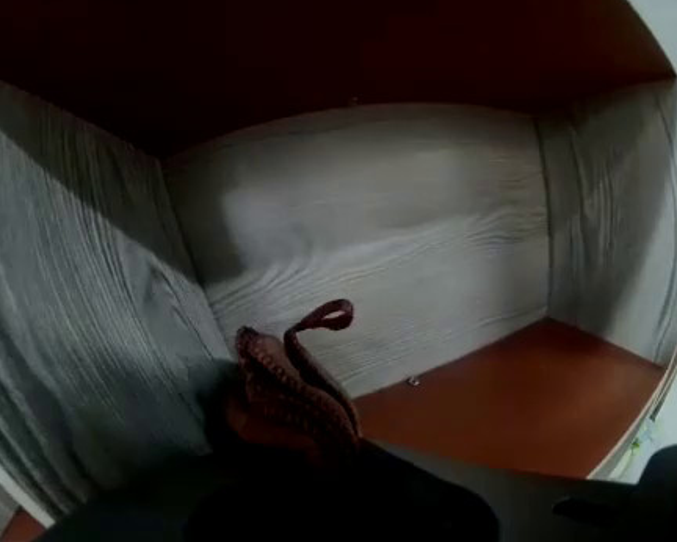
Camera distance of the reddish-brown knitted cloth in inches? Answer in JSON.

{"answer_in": 3.5}

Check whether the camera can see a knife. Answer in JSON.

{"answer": false}

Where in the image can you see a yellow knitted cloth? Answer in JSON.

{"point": null}

